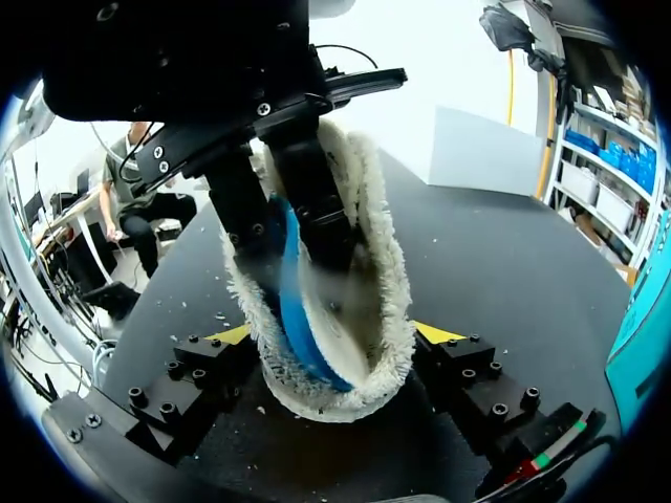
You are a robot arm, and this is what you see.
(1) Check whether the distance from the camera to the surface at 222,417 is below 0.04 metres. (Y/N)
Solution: N
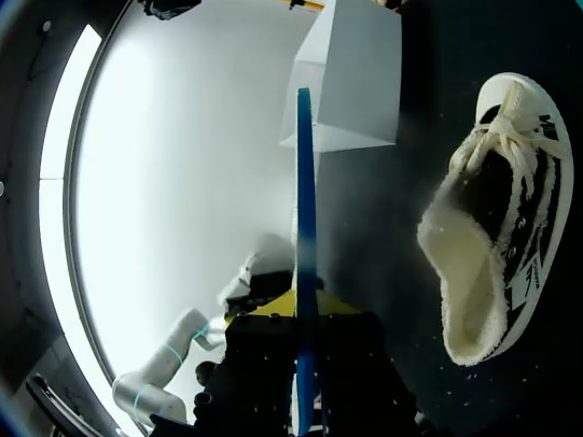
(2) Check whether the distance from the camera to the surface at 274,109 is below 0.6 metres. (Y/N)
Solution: N
